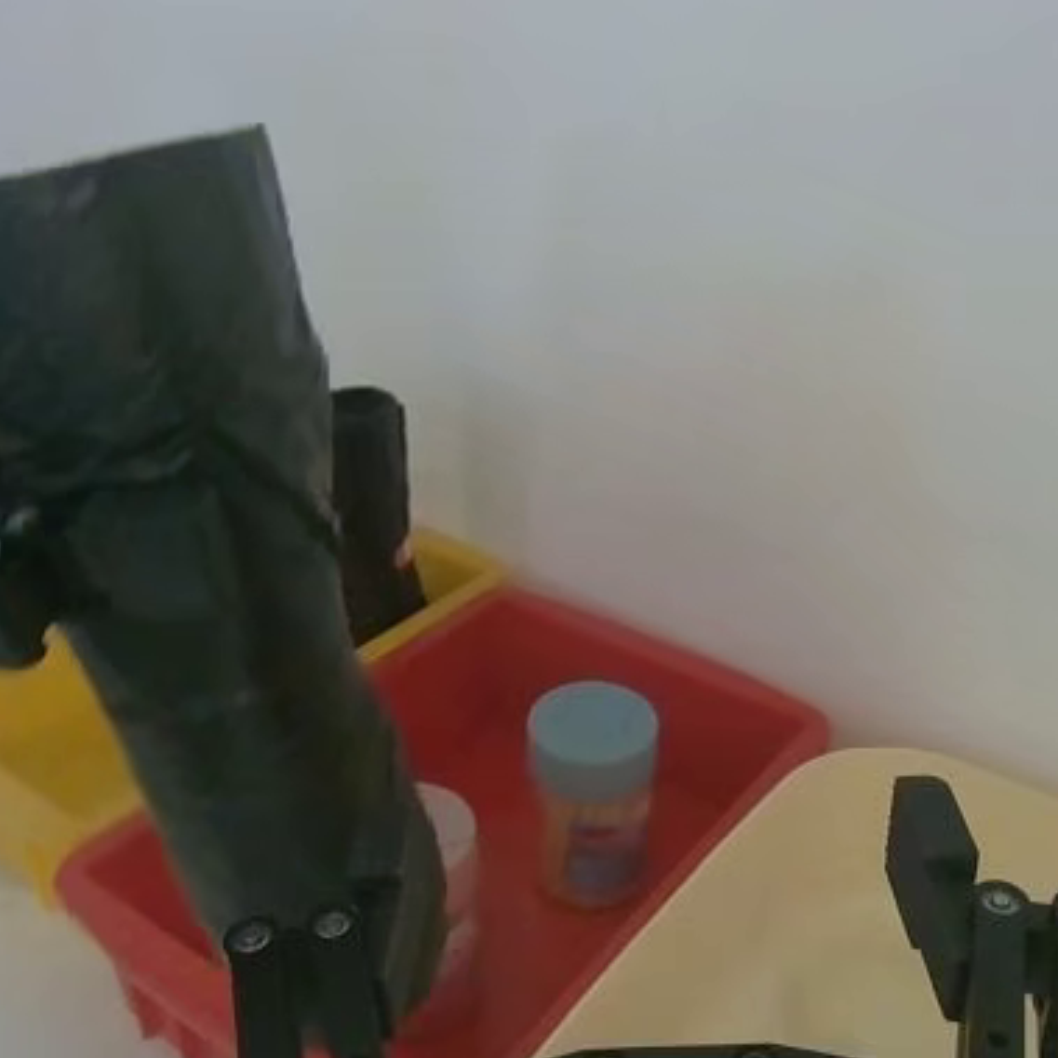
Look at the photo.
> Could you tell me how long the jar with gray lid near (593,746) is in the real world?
About 3.5 inches, I think.
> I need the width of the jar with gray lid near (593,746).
1.6 inches, roughly.
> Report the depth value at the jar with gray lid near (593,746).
Approximately 15.8 inches.
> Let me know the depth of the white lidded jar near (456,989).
Approximately 15.0 inches.
